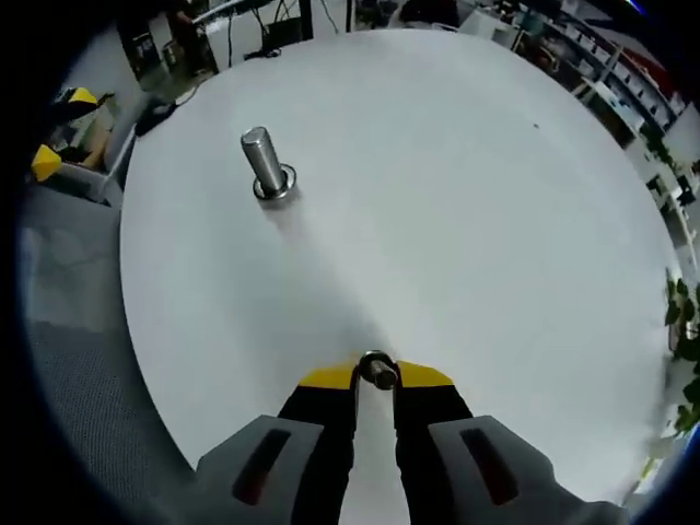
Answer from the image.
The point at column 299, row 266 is 0.0 cm above the tabletop.
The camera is 14.9 cm above the tabletop.
